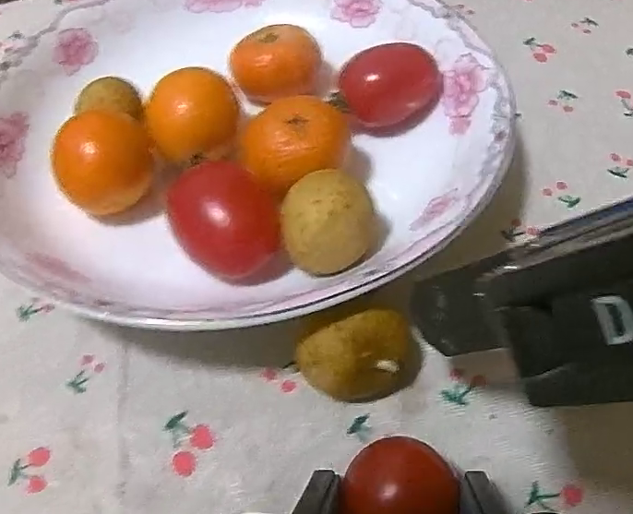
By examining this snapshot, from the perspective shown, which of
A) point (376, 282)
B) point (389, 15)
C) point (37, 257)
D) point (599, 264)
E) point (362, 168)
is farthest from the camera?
point (389, 15)

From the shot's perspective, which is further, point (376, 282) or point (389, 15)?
point (389, 15)

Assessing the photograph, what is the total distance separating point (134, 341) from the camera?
204 mm

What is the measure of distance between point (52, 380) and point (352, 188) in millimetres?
106

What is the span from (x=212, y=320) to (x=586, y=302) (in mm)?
105

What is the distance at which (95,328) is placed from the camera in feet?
0.68

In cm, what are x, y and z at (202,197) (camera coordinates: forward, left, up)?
(19.5, 3.2, 1.7)

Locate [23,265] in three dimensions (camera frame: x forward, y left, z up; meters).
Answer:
(0.182, 0.082, -0.001)

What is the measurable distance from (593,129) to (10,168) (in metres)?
0.22

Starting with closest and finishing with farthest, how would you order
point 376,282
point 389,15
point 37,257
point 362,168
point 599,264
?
1. point 599,264
2. point 376,282
3. point 37,257
4. point 362,168
5. point 389,15

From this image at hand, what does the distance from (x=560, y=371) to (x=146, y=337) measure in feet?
0.47

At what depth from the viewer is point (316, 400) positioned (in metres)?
0.19

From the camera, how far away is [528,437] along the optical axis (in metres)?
0.18

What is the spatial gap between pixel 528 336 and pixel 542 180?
6.51 inches

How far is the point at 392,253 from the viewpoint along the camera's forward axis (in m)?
0.20

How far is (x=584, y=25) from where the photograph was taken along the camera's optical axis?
1.005ft

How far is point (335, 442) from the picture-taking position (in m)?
0.18

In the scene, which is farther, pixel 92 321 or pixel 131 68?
pixel 131 68

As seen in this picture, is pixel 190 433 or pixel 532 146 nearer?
pixel 190 433

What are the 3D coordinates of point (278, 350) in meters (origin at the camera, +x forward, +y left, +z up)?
(0.202, 0.011, -0.027)

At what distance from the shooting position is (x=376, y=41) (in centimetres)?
27.1

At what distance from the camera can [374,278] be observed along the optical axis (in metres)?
0.17

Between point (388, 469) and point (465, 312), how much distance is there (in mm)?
39
